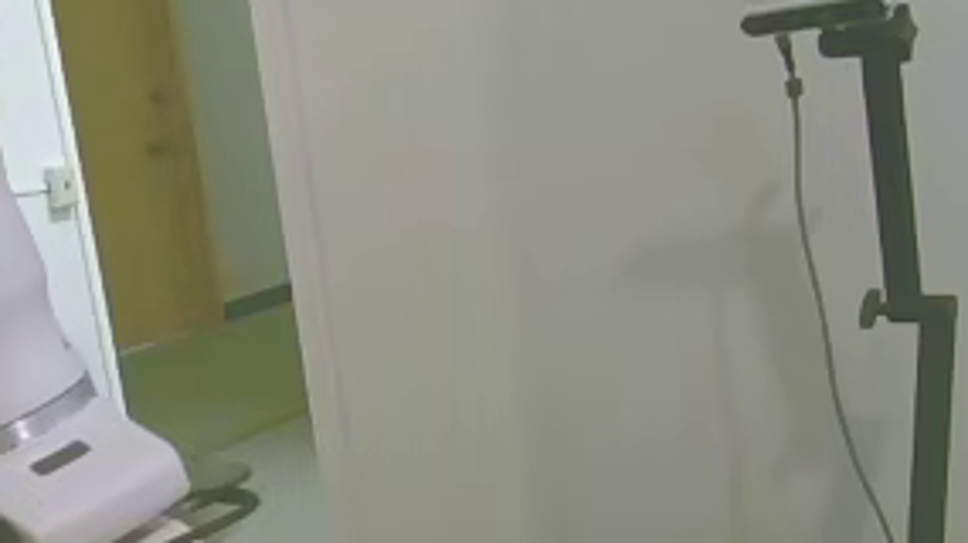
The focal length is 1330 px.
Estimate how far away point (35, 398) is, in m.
0.480
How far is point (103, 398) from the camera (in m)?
0.512
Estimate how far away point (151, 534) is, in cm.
46.6
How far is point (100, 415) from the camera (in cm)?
49.7
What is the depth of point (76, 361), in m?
0.502
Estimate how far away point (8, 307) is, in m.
0.475
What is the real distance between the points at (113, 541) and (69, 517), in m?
0.018
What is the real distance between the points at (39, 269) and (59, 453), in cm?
6.9
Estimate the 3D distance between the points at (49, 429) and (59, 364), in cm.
2.5
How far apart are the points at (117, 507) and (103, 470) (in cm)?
1.7
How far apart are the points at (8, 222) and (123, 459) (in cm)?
9.6
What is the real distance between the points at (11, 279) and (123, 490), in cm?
8.8
